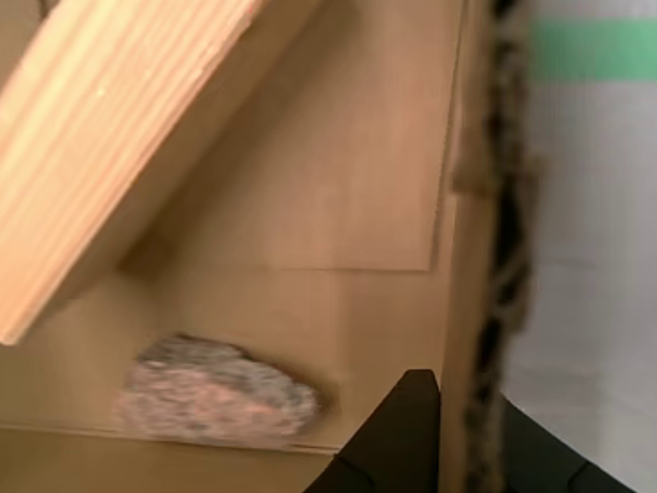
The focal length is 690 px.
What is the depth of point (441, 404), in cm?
9.1
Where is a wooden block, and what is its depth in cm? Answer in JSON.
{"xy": [185, 0], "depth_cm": 15.5}
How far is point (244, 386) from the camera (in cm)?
22.5
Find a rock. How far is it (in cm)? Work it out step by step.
Position in the image: (194, 388)
Opposite edges: (125, 380), (317, 407)
Span in the image = √((317 − 125)² + (407 − 380)²) = 194 px
Actual span ≈ 6.4 cm
Distance = focal length × actual span / span in the image = 690 × 6.4 / 194 = 22.8 cm
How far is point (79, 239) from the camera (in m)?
0.173
